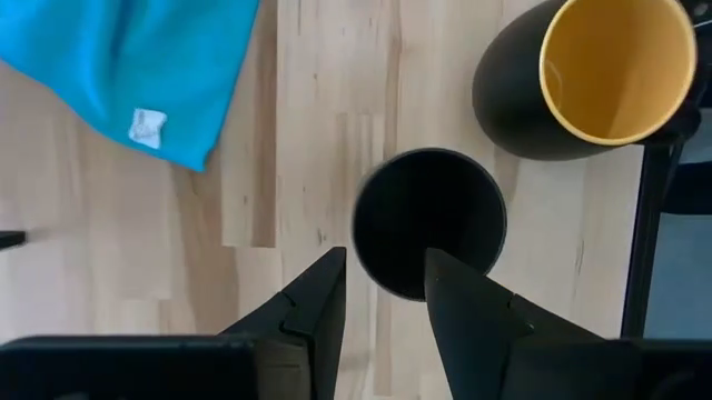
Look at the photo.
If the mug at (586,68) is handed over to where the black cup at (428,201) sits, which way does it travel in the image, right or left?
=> left
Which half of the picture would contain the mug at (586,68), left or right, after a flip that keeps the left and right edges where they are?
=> right
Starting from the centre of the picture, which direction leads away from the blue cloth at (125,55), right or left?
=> right
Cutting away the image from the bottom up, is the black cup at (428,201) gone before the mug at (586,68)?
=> yes
